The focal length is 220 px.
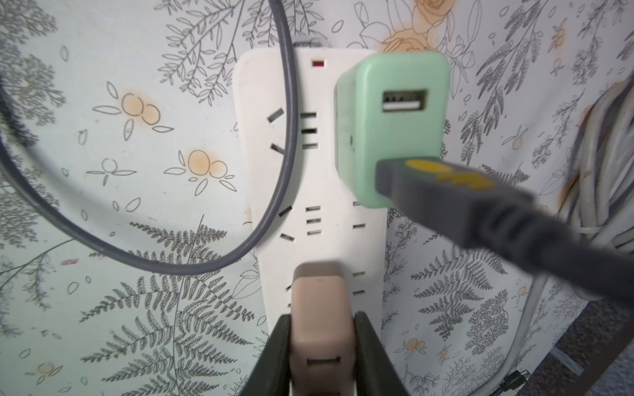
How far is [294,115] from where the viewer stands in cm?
9.4

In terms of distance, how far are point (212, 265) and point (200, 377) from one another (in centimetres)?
10.6

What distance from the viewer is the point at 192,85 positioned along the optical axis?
0.113 meters

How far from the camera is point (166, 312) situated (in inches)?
5.73

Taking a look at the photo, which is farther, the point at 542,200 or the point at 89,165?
the point at 542,200

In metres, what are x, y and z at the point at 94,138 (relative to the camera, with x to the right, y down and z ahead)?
(-0.110, -0.027, 0.111)

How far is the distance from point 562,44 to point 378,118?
181 millimetres

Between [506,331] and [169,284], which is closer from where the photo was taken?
[169,284]

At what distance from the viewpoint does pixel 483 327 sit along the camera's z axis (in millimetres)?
220

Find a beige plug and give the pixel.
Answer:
(318,298)

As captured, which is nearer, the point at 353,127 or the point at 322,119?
the point at 353,127

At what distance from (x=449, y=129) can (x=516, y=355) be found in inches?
10.52

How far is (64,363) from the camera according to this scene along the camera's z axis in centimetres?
14.2

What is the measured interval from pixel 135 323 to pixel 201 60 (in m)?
0.154

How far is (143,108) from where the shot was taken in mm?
111

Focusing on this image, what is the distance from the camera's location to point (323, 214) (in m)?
0.112

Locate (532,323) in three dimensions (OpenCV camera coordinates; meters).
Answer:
(0.233, 0.126, 0.235)

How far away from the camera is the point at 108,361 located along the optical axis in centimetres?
14.8
